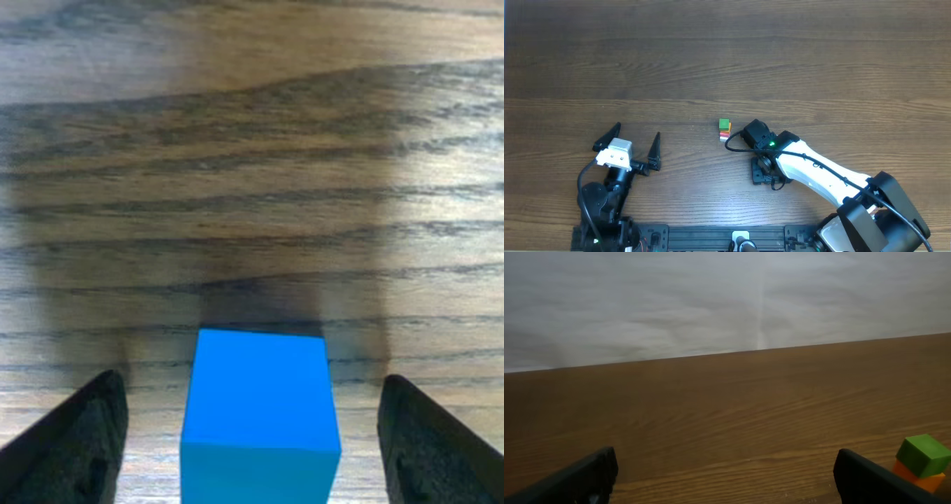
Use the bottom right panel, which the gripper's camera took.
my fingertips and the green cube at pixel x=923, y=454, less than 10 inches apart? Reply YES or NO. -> YES.
